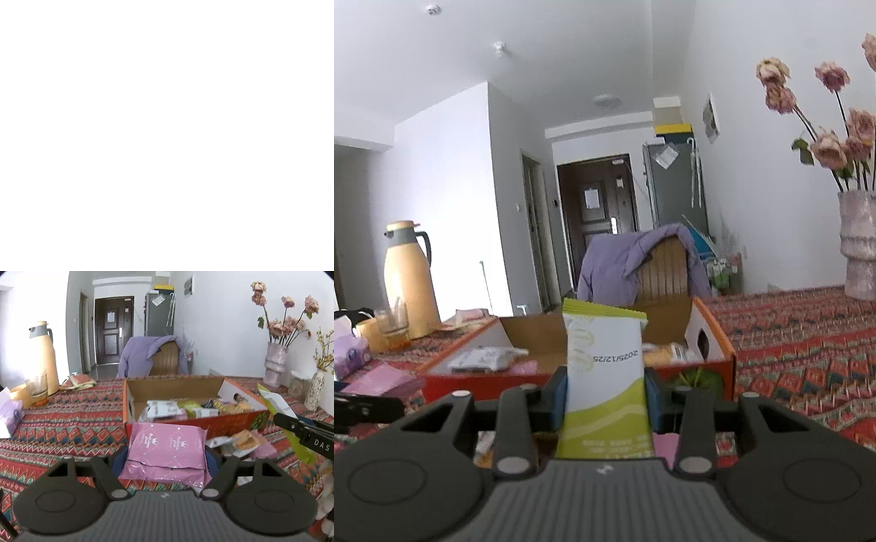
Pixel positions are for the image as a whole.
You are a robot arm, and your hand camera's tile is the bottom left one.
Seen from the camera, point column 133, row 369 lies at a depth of 119.3cm.
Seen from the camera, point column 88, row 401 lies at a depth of 45.8cm.
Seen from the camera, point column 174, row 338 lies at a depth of 116.3cm.
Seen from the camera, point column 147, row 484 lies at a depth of 21.7cm.
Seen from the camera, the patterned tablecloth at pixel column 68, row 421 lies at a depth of 35.3cm.
